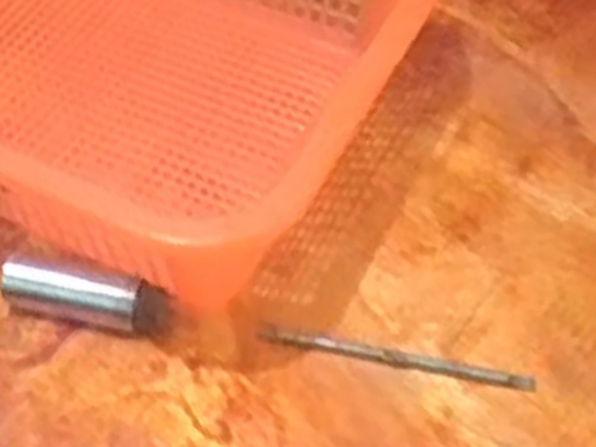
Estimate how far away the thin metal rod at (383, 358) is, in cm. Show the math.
Edges: (260, 332), (536, 385)
Physical size ~ 12.2 cm
Size in the image = sqrt((536 - 260)**2 + (385 - 332)**2) = 281 px
Focal length ~ 1080 px
Distance = focal length * physical size / size in the image = 1080 * 12.2 / 281 = 46.9 cm
